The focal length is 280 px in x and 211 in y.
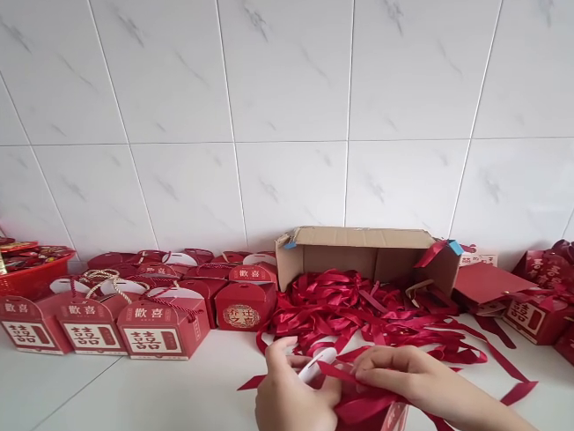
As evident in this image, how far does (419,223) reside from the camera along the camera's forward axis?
65.0cm

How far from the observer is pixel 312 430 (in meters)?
0.178

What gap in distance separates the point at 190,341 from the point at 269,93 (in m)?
0.645

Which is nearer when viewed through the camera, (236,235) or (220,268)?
(220,268)

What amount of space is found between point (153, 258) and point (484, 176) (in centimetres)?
82.2

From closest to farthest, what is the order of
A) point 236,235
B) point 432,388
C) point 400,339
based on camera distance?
point 432,388
point 400,339
point 236,235

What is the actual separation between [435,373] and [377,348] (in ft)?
0.211

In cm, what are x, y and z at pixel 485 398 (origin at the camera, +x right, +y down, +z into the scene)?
(15.1, 18.3, 16.8)

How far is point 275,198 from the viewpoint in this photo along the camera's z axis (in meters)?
0.710

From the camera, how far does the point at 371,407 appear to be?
0.598 ft

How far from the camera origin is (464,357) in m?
0.352

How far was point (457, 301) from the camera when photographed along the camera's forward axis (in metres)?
0.535

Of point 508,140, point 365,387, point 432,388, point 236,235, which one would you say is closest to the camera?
point 432,388

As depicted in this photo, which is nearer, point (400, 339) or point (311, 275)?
point (400, 339)

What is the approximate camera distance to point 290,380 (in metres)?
0.217

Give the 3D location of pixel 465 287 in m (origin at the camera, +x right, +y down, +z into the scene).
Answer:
(0.364, 0.190, 0.509)

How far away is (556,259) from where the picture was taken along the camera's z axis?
0.538m

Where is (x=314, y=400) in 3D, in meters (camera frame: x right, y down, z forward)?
(0.021, 0.205, 0.200)

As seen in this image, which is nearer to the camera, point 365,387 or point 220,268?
point 365,387

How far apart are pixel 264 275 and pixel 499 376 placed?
447 millimetres

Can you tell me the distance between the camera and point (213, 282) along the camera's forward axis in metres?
0.580

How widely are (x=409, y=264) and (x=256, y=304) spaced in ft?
1.372

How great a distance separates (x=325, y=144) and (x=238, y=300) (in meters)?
0.470
